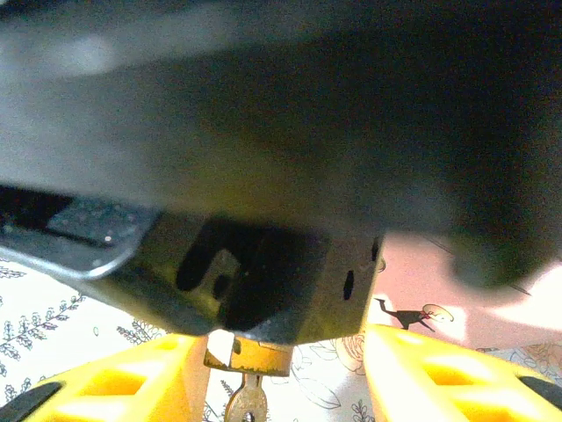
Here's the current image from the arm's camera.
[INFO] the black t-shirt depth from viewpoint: not in the image
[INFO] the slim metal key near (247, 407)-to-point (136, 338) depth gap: 1.4 inches
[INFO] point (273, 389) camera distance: 5.2 inches
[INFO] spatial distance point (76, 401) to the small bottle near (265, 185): no small bottle in view
